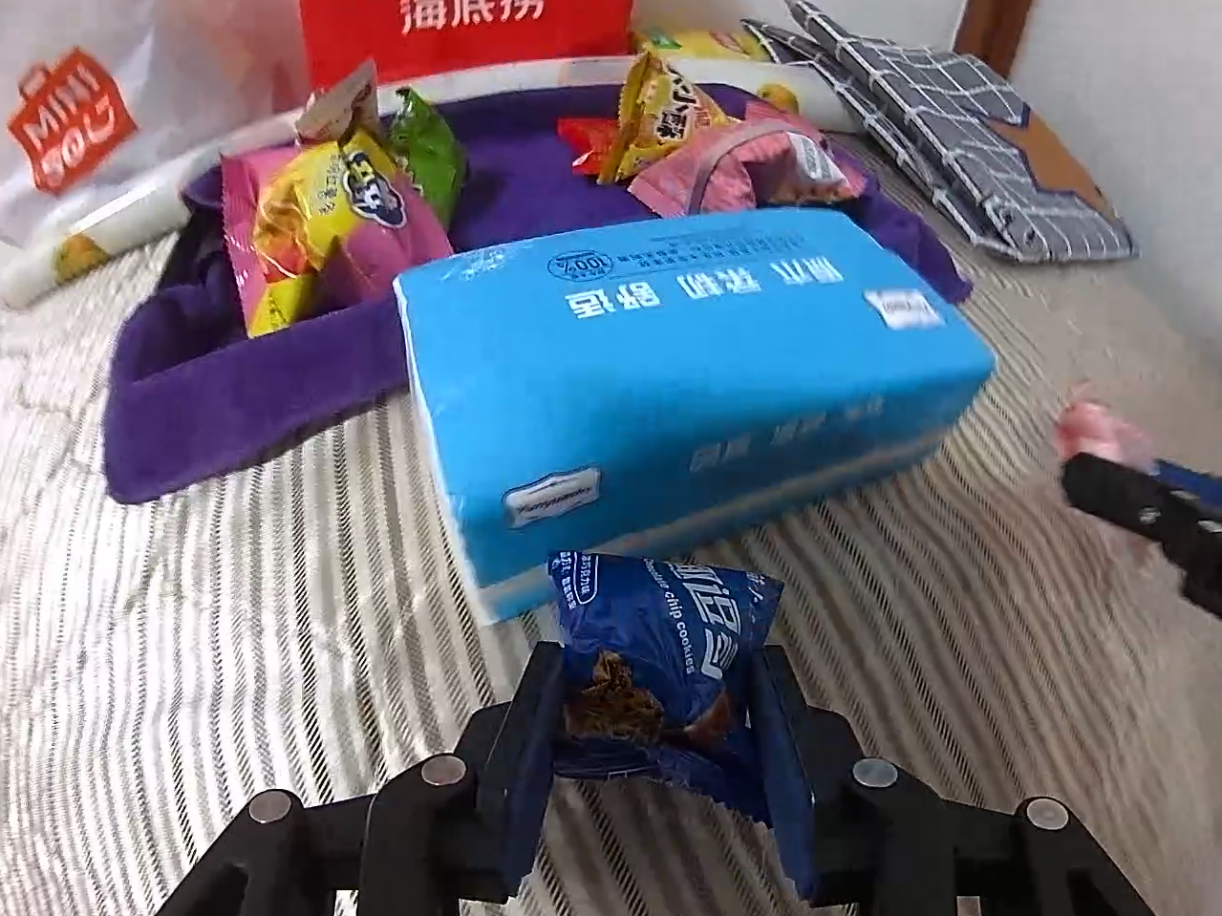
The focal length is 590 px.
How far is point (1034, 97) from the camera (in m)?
0.451
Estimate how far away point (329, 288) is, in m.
0.181
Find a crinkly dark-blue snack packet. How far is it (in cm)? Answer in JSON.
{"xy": [660, 638], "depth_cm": 11.0}
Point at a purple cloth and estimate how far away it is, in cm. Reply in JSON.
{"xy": [199, 401], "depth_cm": 14.2}
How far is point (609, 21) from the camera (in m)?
0.299
